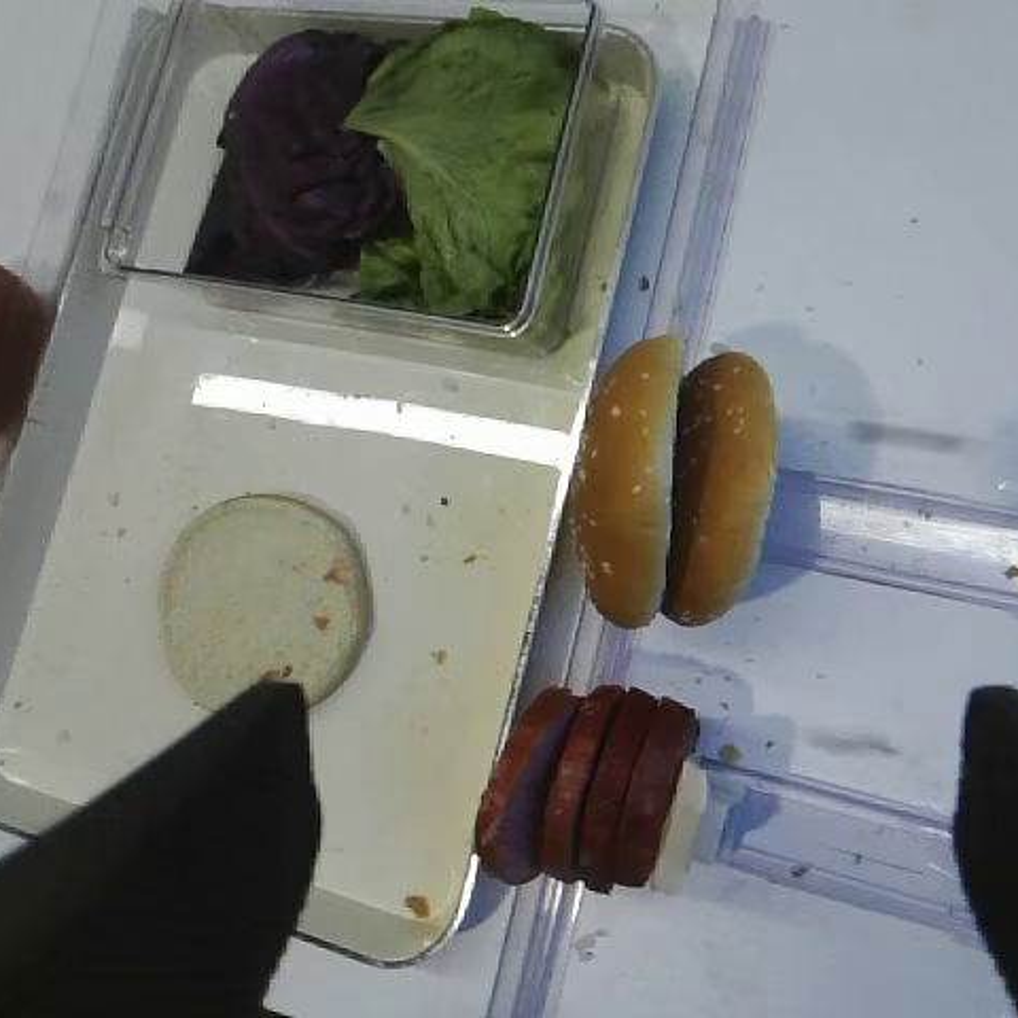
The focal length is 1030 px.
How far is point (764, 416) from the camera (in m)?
0.314
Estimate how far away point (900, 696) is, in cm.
36.4
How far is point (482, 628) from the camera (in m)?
0.407
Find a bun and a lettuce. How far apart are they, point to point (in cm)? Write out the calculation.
Bun: at (728, 418), depth ≈ 31.5 cm
Lettuce: at (465, 107), depth ≈ 42.0 cm
Difference across the image ≈ 16.4 cm
Depth difference = 42.0 - 31.5 = 10.5 cm
Straight-line distance = sqrt(difference across the image^2 + depth difference^2) = sqrt(16.4^2 + 10.5^2) = 19.5 cm
